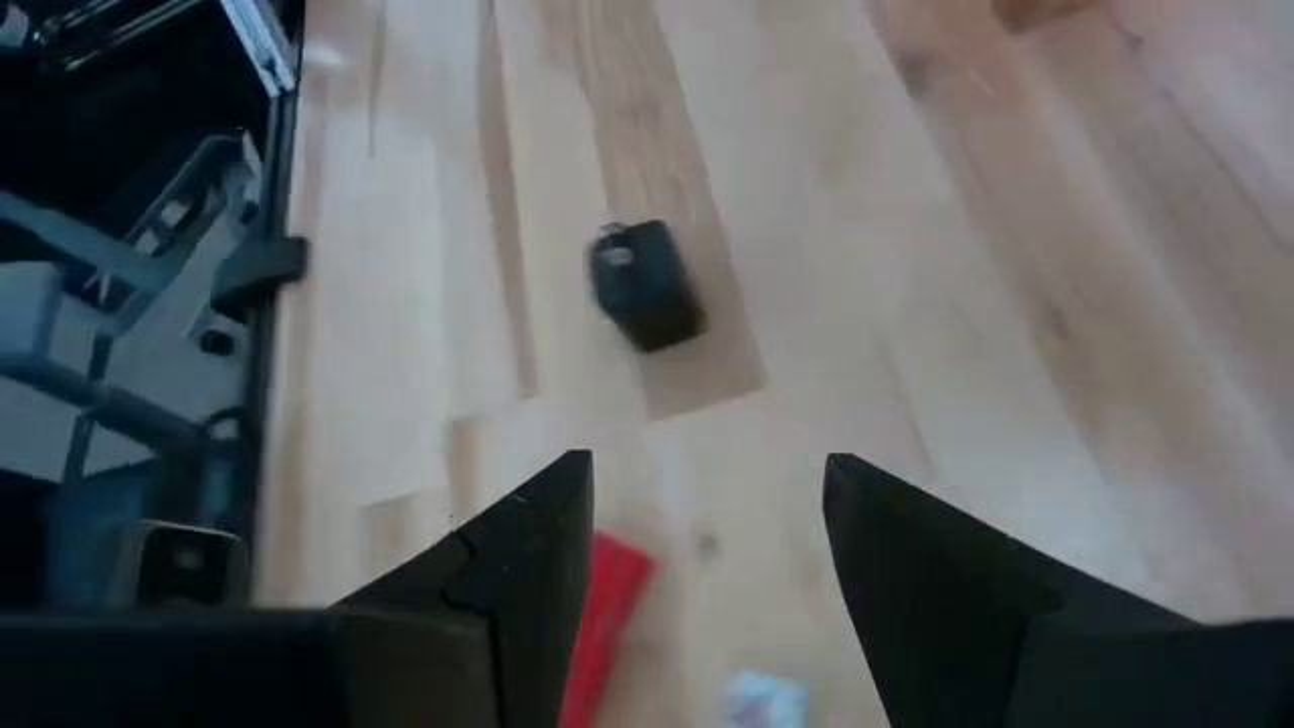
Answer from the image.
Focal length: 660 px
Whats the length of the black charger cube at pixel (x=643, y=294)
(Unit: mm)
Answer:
About 48 mm.
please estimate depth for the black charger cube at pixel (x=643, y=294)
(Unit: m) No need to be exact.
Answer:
The camera is 0.23 m from the black charger cube at pixel (x=643, y=294).
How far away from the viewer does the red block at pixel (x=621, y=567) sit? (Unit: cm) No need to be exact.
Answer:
I'd estimate 22 cm.
